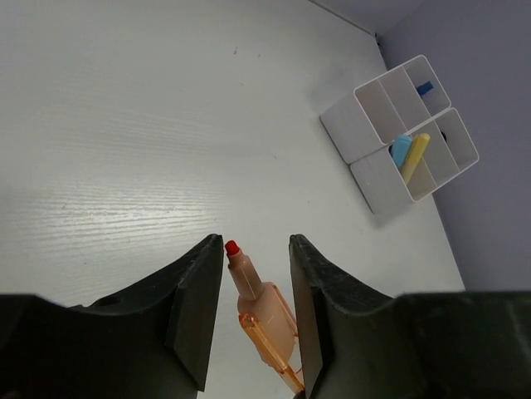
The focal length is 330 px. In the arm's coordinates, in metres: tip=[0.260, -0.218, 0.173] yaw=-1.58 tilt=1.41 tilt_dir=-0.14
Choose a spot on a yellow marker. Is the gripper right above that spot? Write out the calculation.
Yellow marker: at (421, 141)
Spot straight below the gripper: (140, 296)
Gap right in the image ≈ 0.304 m
Gap up in the image ≈ 0.224 m
Image right, in the arm's axes = (cos(yaw), sin(yaw)) = (cos(-1.58), sin(-1.58)) = (-0.009, -1.000)
Image up, in the arm's axes = (-sin(yaw), cos(yaw)) = (1.000, -0.009)
Move = gap right * image right + gap up * image up = 0.304 * (-0.009, -1.000) + 0.224 * (1.000, -0.009) = (0.221, -0.306) m
Goal = tip + move = (0.260, -0.218) + (0.221, -0.306) = (0.481, -0.524) m
Distance to move = sqrt(0.221^2 + (-0.306)^2) = 0.377 m
Lined up (within 0.02 m)? 0.377 >= 0.02, so no
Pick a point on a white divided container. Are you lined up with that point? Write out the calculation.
White divided container: at (386, 107)
Spot straight below the gripper: (140, 296)
Gap right in the image ≈ 0.282 m
Gap up in the image ≈ 0.294 m
Image right, in the arm's axes = (cos(yaw), sin(yaw)) = (cos(-1.58), sin(-1.58)) = (-0.009, -1.000)
Image up, in the arm's axes = (-sin(yaw), cos(yaw)) = (1.000, -0.009)
Move = gap right * image right + gap up * image up = 0.282 * (-0.009, -1.000) + 0.294 * (1.000, -0.009) = (0.291, -0.285) m
Goal = tip + move = (0.260, -0.218) + (0.291, -0.285) = (0.551, -0.503) m
Distance to move = sqrt(0.291^2 + (-0.285)^2) = 0.407 m
Lined up (within 0.02 m)? 0.407 >= 0.02, so no
